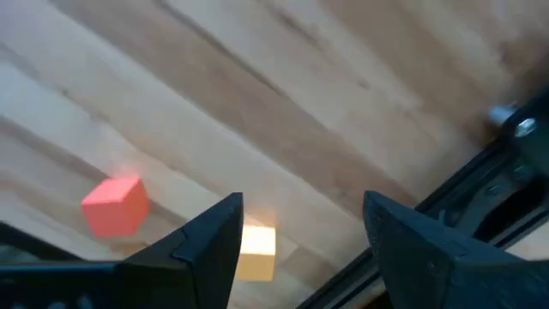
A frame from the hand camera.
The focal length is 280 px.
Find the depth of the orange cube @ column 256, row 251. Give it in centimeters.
Maybe 21.2 cm.
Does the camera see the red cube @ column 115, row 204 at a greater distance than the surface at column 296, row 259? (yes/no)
no
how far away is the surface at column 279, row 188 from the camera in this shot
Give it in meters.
About 0.221 m from the camera.
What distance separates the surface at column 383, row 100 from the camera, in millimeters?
Approximately 193 mm.
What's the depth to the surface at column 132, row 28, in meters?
Maybe 0.171 m.
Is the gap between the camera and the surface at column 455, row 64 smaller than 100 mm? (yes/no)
no
